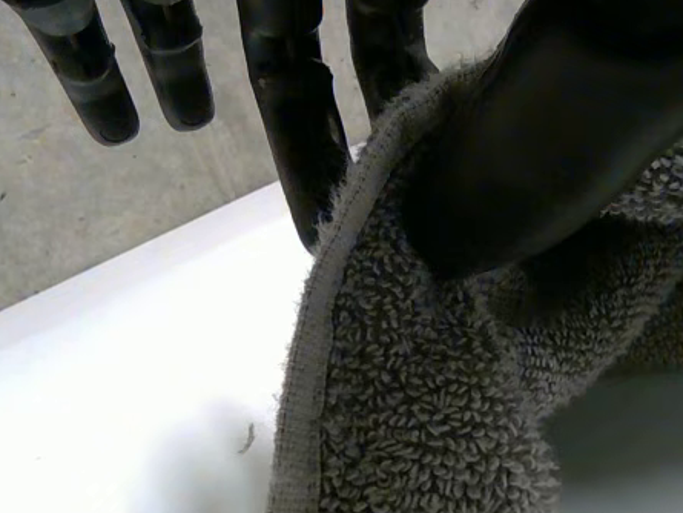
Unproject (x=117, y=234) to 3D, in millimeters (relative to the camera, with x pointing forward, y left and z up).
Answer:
(655, 239, 23)

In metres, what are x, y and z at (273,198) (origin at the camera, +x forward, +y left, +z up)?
(0.663, 0.073, 0.062)

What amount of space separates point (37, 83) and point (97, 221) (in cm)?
14.2

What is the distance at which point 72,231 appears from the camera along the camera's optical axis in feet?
2.086

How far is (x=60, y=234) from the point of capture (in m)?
0.631

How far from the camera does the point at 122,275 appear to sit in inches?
23.05

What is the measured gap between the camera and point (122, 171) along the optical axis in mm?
649

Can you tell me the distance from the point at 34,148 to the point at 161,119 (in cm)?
12.7

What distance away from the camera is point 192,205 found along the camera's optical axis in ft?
2.256

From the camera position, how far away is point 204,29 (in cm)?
66.7

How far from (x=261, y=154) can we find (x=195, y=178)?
8.3 cm

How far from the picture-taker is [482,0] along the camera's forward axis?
0.824 metres

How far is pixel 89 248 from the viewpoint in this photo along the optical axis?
0.645m

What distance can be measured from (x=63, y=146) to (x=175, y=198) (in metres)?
0.121
